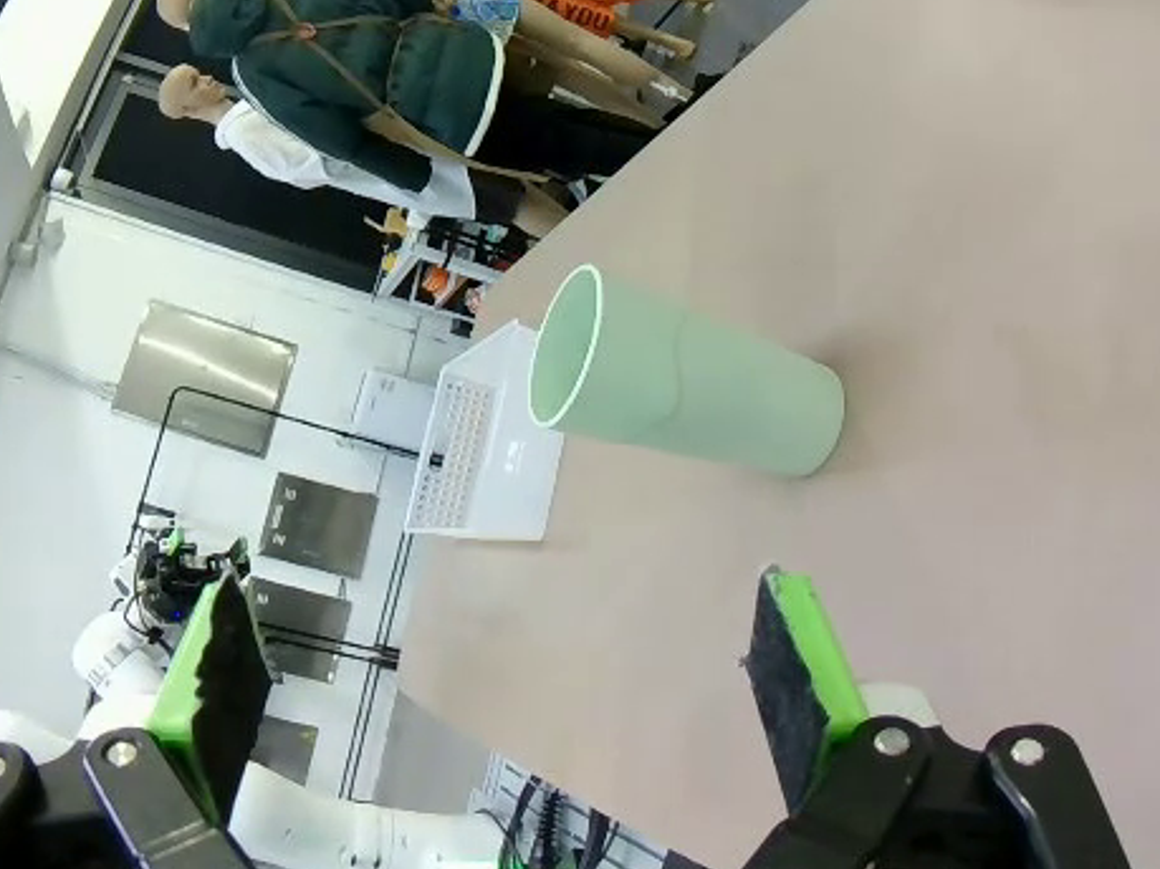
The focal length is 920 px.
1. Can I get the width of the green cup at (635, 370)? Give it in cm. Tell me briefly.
The real width of the green cup at (635, 370) is roughly 6.7 cm.
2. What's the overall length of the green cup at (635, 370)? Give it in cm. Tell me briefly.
Taking its longest dimension, the green cup at (635, 370) measures about 17.4 cm.
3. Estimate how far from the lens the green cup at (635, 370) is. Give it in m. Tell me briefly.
Along the camera's viewing axis, the green cup at (635, 370) is 0.431 m out.
